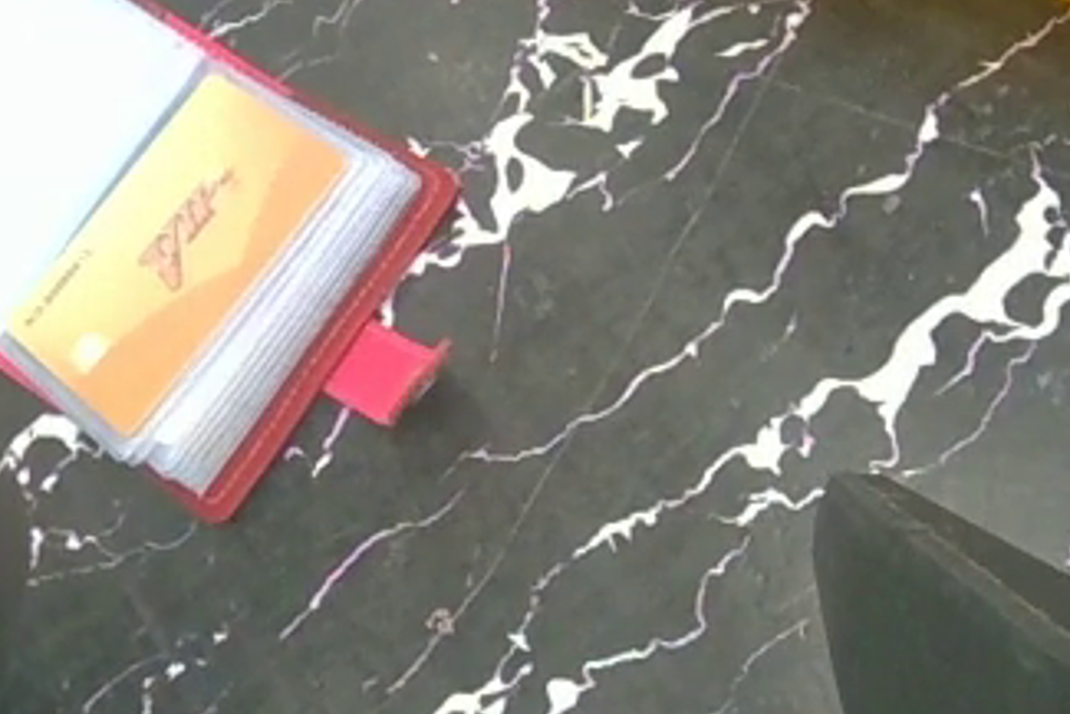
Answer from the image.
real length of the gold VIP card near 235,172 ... 0.086 m
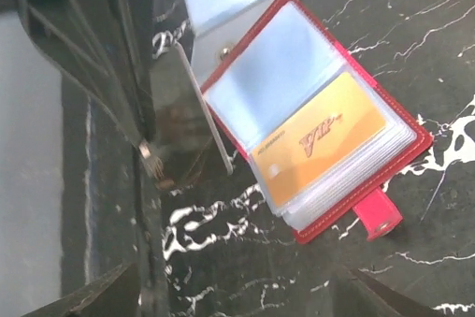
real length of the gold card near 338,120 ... 0.085 m
